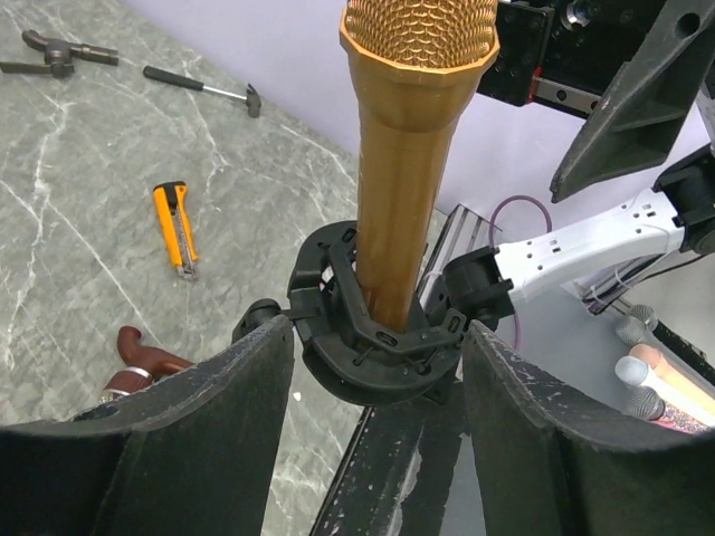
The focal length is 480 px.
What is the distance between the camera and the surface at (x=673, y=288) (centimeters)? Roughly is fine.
The surface at (x=673, y=288) sits about 95 centimetres away.
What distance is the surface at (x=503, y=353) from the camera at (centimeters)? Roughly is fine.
The surface at (x=503, y=353) sits about 11 centimetres away.
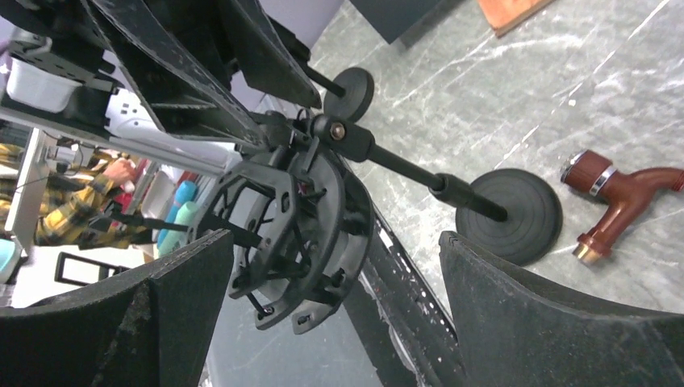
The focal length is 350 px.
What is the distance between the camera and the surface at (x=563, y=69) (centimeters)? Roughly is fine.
The surface at (x=563, y=69) sits about 38 centimetres away.
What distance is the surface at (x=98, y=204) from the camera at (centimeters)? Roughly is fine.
The surface at (x=98, y=204) sits about 139 centimetres away.
